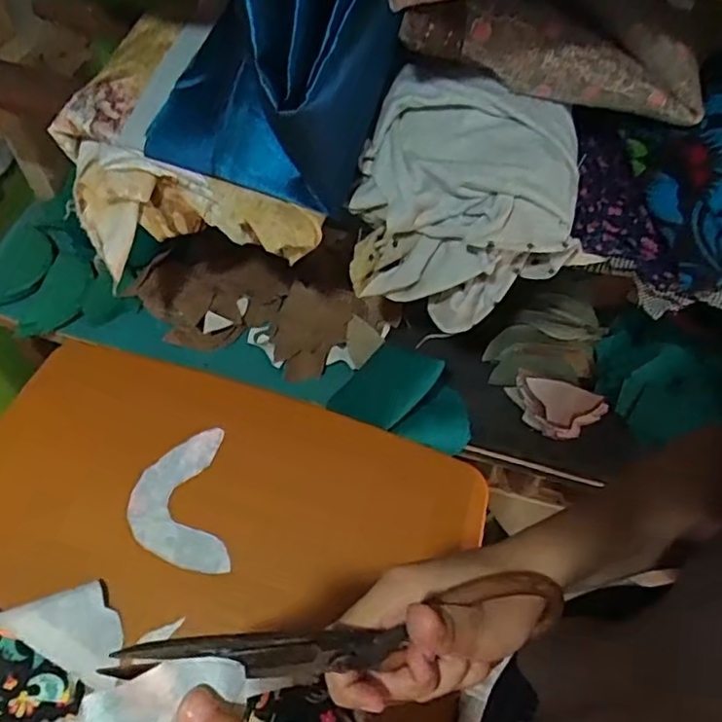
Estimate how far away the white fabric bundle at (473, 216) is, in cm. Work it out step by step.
Edge pixels: (454, 72), (454, 333)
Real size ≈ 23.4 cm
Size in pixels = 333 − 72 = 261 px
Focal length ≈ 630 px
Depth = focal length × real size / size in pixels = 630 × 23.4 / 261 = 56.5 cm
